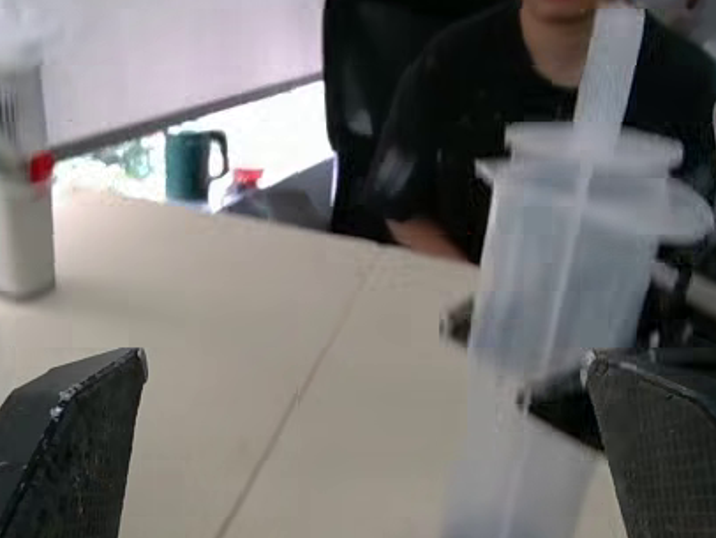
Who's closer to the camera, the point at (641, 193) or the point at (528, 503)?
The point at (641, 193)

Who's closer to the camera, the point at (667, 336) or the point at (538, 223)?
The point at (538, 223)

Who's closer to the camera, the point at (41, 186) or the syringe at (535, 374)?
The syringe at (535, 374)

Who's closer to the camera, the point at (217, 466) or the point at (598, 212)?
The point at (598, 212)

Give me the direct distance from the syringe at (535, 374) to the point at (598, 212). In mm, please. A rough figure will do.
41 millimetres

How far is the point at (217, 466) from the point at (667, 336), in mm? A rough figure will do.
277 millimetres

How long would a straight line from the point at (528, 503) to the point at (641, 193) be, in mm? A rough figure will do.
85 millimetres

